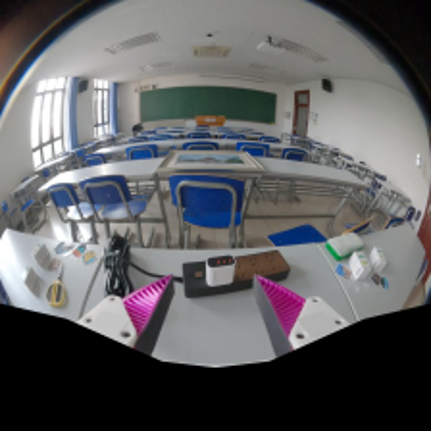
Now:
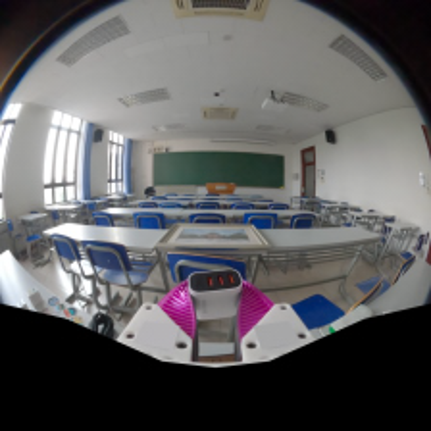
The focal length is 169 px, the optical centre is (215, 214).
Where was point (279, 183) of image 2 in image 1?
[270, 119]
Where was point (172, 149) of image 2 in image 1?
[159, 85]
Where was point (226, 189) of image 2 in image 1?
[215, 121]
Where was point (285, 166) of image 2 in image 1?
[277, 104]
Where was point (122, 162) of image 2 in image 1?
[108, 105]
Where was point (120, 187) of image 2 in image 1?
[107, 129]
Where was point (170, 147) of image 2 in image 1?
[157, 84]
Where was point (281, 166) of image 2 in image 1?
[273, 103]
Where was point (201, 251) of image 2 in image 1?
[200, 173]
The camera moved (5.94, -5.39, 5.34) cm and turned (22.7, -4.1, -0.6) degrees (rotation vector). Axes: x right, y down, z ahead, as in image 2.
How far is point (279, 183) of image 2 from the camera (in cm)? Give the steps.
Match in image 1: (270, 119)
Lens distortion: too large to triangulate
Depth: about 693.3 cm
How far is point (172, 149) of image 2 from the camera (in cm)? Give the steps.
Match in image 1: (159, 85)
Lens distortion: too large to triangulate
Depth: about 650.8 cm
